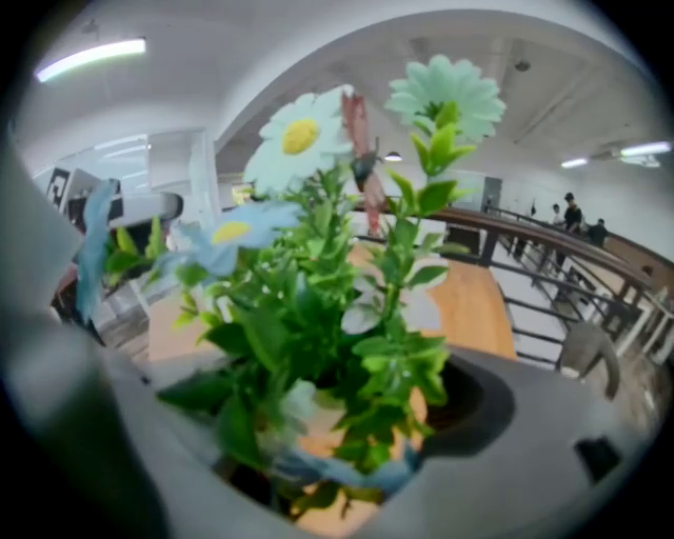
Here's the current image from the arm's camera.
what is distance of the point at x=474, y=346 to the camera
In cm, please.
26.1 centimetres
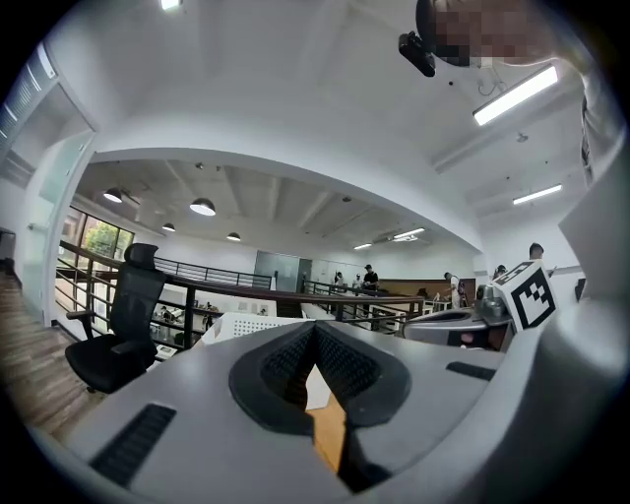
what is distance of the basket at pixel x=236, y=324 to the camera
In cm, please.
46.5 centimetres
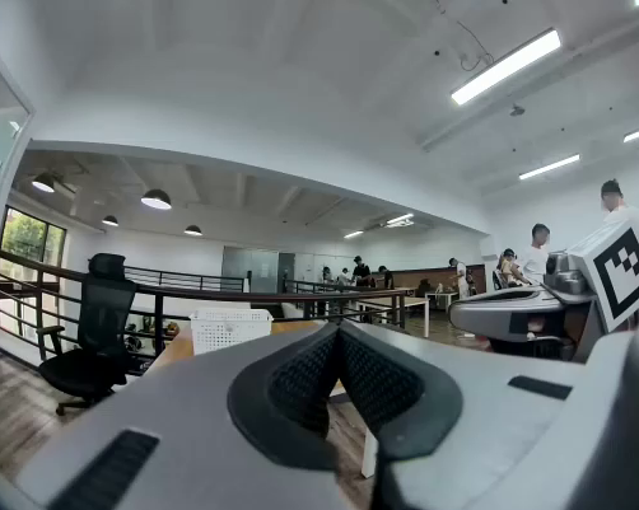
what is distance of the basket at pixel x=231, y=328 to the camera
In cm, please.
74.6 centimetres
